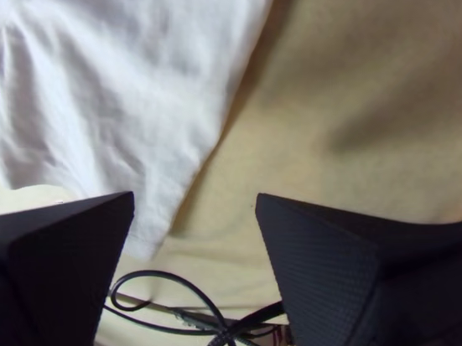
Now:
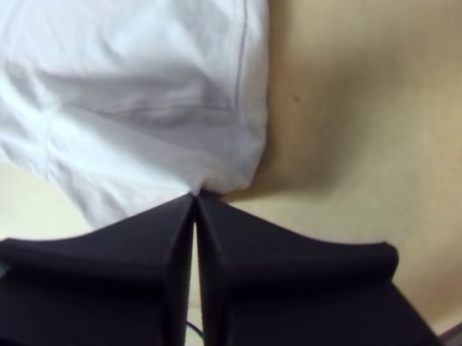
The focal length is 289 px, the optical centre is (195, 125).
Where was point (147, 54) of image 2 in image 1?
out of view
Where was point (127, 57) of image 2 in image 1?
out of view
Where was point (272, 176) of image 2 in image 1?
[294, 24]
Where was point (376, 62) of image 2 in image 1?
out of view
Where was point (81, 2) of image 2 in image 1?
out of view
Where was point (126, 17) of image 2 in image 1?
out of view
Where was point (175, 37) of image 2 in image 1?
out of view
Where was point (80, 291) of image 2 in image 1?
on the gripper
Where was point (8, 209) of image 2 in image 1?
out of view
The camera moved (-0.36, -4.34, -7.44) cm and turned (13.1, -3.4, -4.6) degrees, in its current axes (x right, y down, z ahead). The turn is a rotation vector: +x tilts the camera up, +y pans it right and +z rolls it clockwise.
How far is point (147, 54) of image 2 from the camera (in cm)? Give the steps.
Match in image 1: out of view, so can't triangulate
Depth ≈ 17.8 cm
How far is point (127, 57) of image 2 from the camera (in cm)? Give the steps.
Match in image 1: out of view, so can't triangulate
Depth ≈ 18.5 cm
